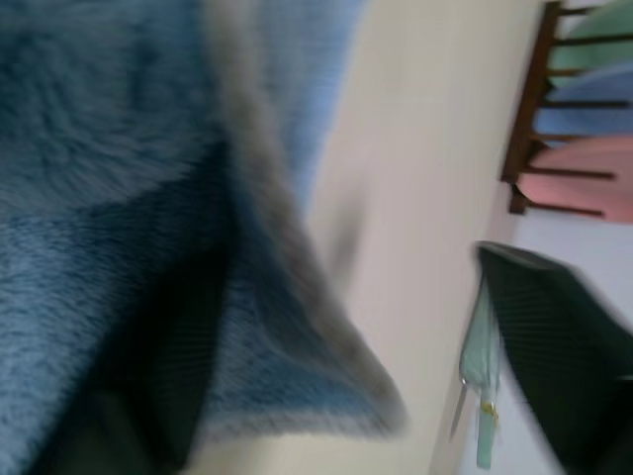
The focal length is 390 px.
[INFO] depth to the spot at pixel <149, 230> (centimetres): 7.9
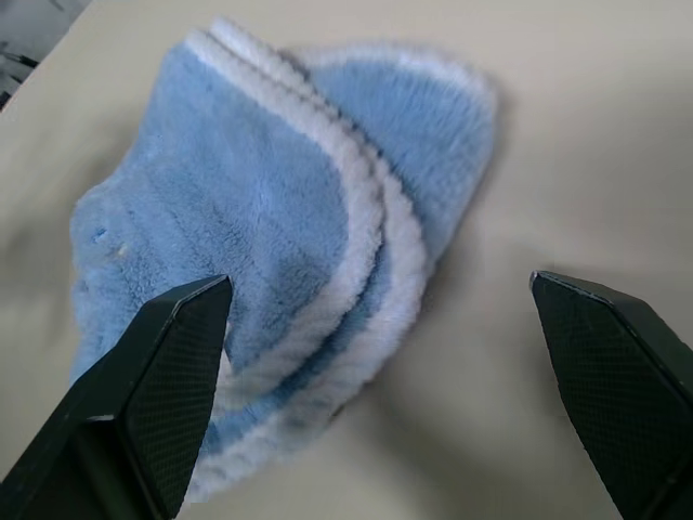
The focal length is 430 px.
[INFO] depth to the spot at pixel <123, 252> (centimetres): 15.6
